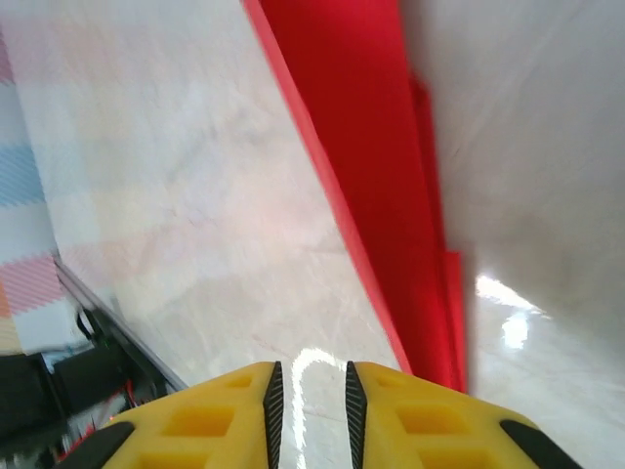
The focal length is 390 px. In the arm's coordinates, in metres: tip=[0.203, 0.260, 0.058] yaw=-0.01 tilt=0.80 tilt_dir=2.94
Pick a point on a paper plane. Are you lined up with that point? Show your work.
Paper plane: pixel (381, 166)
Going straight down, the gripper lands at: (414, 313)
Offset right in the image ≈ -0.015 m
Offset up in the image ≈ 0.045 m
Image right, in the arm's axes = (cos(yaw), sin(yaw)) = (cos(-0.01), sin(-0.01)) = (1.000, -0.010)
Image up, in the arm's axes = (-sin(yaw), cos(yaw)) = (0.010, 1.000)
Move = offset right * image right + offset up * image up = -0.015 * (1.000, -0.010) + 0.045 * (0.010, 1.000) = (-0.015, 0.045) m
New position = tip + move = (0.203, 0.260) + (-0.015, 0.045) = (0.188, 0.305) m
Length of the move = sqrt((-0.015)^2 + 0.045^2) = 0.047 m
Lined up (within 0.02 m)? 0.047 >= 0.02, so no
